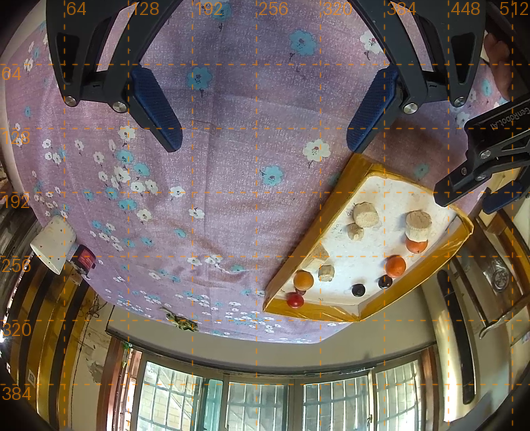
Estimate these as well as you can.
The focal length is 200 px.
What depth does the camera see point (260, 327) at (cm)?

51.5 centimetres.

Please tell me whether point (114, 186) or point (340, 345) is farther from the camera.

Point (340, 345).

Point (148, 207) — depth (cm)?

23.7 centimetres.

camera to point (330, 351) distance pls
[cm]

113.8 centimetres.

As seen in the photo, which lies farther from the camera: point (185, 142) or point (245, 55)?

Point (185, 142).

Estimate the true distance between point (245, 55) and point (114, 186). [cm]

22.6 centimetres.

